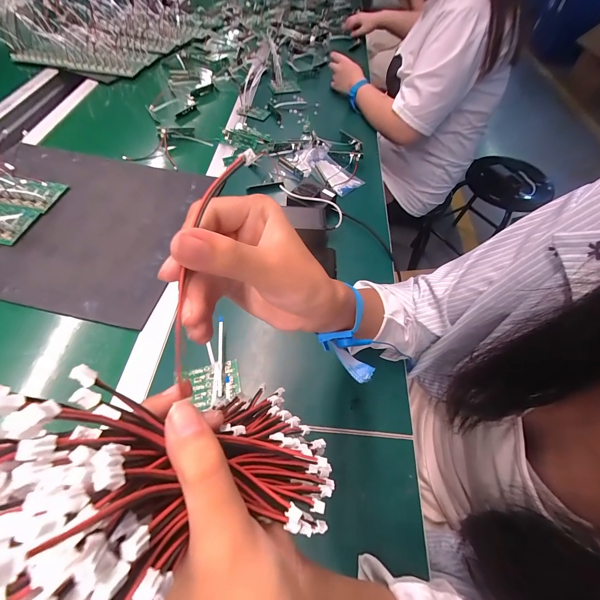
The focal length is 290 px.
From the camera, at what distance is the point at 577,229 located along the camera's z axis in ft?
0.697

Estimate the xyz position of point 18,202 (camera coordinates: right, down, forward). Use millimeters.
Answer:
(-507, -176, 517)

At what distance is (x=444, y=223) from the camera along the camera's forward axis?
1453 millimetres

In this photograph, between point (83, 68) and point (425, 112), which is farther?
point (83, 68)

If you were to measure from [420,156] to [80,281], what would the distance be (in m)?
0.832

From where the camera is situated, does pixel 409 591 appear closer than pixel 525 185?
Yes

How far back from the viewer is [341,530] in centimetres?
31.8

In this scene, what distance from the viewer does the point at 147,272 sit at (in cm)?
46.3

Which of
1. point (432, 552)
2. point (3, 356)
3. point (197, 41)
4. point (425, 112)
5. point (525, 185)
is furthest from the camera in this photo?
point (525, 185)

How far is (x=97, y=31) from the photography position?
77.8cm

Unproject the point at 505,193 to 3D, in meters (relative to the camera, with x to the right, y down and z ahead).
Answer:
(0.739, -0.384, 1.032)

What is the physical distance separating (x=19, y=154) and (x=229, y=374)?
26.30 inches

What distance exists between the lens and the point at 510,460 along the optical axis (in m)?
0.249

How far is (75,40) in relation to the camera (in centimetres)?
76.2

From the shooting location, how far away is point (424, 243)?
4.676 ft

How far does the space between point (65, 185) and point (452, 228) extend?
5.116 ft

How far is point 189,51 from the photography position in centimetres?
86.6

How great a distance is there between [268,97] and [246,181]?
1.155ft

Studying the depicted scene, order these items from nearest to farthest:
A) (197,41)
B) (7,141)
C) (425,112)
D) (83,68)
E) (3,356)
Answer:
(3,356), (7,141), (425,112), (83,68), (197,41)

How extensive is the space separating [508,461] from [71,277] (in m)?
0.603

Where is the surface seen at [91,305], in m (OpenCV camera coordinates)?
(-0.314, 0.009, 0.432)

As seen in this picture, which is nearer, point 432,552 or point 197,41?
point 432,552

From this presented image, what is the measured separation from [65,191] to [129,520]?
68.2cm
